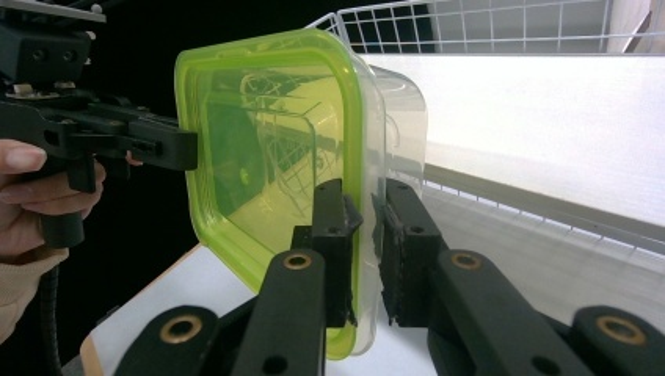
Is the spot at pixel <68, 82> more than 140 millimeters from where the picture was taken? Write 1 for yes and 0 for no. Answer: 1
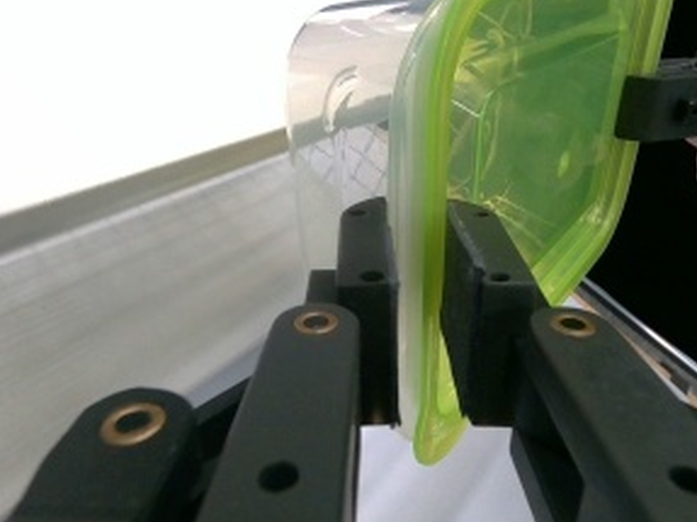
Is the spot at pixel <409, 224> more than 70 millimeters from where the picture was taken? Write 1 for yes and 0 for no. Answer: 1
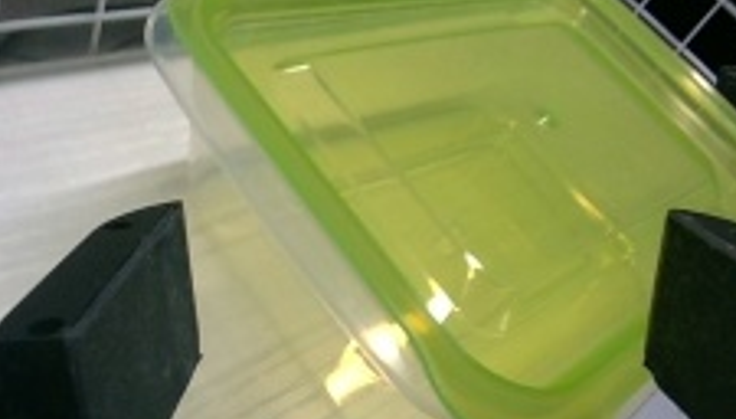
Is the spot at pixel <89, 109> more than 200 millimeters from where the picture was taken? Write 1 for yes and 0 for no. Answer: 1
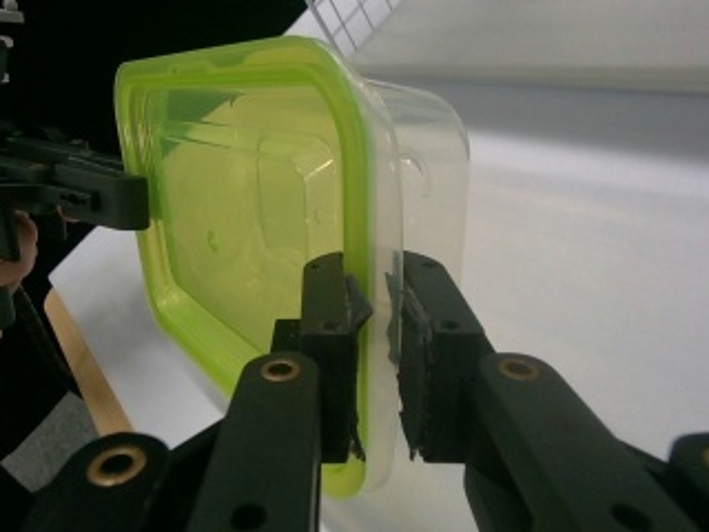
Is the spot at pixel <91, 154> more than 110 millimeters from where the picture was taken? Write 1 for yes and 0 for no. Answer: 1
